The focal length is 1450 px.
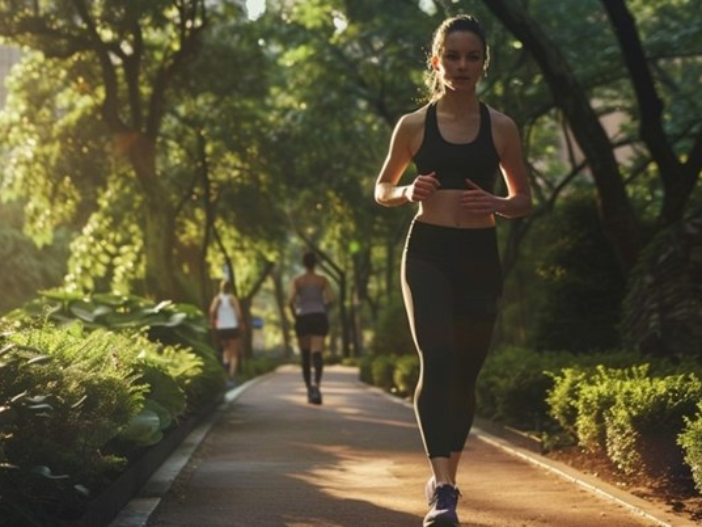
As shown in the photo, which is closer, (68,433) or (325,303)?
(68,433)

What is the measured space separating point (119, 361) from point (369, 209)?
107 ft

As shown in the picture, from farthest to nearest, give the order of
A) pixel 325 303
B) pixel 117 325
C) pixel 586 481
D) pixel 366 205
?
1. pixel 366 205
2. pixel 325 303
3. pixel 117 325
4. pixel 586 481

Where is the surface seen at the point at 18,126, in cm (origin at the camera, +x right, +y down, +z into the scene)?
(-700, -289, 3046)

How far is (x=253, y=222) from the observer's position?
3979 cm

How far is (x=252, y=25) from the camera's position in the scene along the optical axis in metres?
25.9

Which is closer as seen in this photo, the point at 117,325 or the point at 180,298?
the point at 117,325

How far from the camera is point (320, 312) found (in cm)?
1889

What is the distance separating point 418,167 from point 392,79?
1758cm

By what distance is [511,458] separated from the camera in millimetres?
11065

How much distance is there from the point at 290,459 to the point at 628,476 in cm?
302

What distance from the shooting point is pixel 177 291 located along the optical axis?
86.7 ft

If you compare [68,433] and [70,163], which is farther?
[70,163]

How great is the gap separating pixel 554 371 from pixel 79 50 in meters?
14.9

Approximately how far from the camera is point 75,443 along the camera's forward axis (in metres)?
6.53

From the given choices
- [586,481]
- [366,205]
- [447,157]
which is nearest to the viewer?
[447,157]

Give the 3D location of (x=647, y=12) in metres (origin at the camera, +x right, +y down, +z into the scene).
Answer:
(5.42, -4.58, 26.67)

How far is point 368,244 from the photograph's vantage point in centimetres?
4765

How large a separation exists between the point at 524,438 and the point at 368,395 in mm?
11506

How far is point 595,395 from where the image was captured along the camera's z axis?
360 inches

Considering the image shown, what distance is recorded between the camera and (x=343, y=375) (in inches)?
1648

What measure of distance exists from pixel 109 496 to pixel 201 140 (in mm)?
26298

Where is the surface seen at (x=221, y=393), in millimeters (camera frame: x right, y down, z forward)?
(-1738, 1756, 19525)
